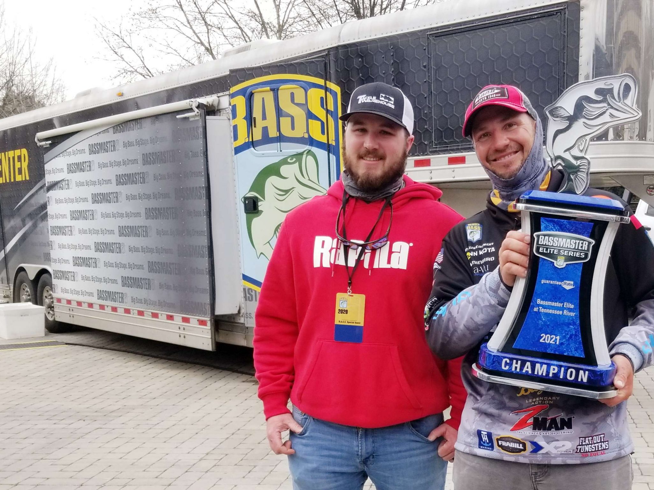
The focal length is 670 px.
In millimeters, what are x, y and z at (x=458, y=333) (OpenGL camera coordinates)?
(338, -228, -1716)

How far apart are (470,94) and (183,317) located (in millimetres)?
3444

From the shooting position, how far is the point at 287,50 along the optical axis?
233 inches

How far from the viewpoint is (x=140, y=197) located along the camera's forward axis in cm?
695

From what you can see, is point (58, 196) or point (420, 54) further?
point (58, 196)

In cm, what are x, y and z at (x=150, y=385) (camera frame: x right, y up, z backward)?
(-171, -136, -659)

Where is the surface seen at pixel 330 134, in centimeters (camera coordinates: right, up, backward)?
(3, 89, -543)

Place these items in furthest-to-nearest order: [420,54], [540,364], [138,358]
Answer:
[138,358] > [420,54] > [540,364]

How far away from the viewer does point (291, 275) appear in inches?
90.3

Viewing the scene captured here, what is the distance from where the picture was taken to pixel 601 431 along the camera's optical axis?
1.66m

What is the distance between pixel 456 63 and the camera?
4.97 meters

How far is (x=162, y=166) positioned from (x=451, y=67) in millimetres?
3048

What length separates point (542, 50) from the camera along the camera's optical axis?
15.0 feet

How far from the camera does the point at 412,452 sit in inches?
83.0

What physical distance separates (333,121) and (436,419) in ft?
11.9

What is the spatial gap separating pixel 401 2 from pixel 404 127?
17.4m

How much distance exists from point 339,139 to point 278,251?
10.6 ft

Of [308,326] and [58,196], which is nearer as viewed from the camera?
[308,326]

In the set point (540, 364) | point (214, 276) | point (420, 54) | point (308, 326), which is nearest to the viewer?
point (540, 364)

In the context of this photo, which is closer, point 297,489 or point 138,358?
point 297,489

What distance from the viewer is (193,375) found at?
693 centimetres

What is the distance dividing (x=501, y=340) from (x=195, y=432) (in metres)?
3.87

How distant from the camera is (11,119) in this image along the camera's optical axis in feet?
32.4
